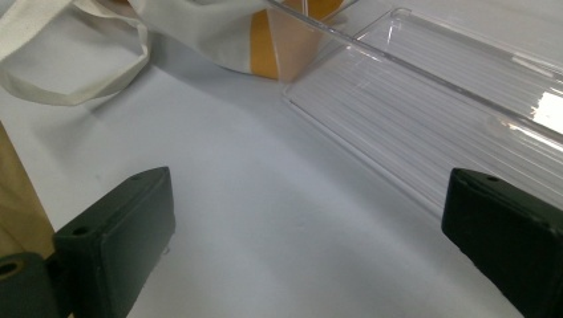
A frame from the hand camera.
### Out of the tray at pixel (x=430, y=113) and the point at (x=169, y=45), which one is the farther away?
The point at (x=169, y=45) is the farther one.

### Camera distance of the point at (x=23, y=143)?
It's about 0.224 m away.

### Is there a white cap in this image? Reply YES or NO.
NO

